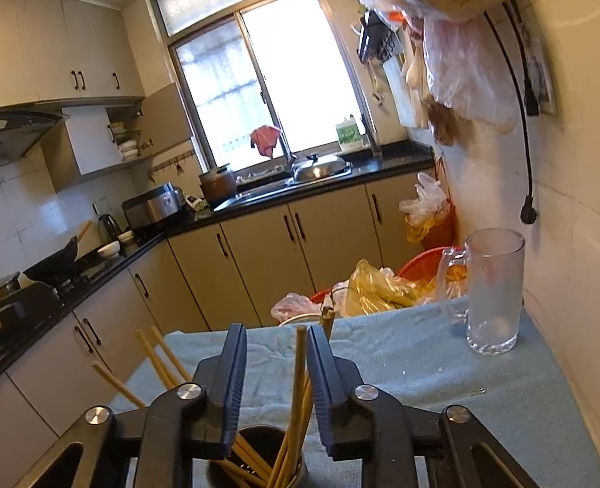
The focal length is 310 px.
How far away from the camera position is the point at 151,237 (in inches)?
60.46

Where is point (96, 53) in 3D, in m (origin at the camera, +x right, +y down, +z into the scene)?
(-1.244, -1.229, 1.328)

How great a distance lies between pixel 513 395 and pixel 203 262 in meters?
1.558

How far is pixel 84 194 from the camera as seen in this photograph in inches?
62.91

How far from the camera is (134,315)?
1.231 meters

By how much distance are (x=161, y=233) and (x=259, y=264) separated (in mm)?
571

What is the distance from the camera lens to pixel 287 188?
1500 mm

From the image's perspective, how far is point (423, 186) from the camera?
1.054 meters

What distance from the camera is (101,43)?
136.3 centimetres

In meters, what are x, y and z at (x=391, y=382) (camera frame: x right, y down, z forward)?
(0.121, 0.177, 0.355)

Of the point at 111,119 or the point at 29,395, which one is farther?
the point at 111,119

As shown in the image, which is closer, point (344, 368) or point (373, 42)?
point (344, 368)

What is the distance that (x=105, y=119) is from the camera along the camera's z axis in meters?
1.501

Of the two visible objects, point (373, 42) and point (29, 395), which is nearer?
point (29, 395)

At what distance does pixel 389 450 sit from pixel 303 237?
140.7 cm

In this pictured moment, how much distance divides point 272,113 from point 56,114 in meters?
1.295

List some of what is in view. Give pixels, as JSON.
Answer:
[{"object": "frosted glass mug", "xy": [491, 293]}]

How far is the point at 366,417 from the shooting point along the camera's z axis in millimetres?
71
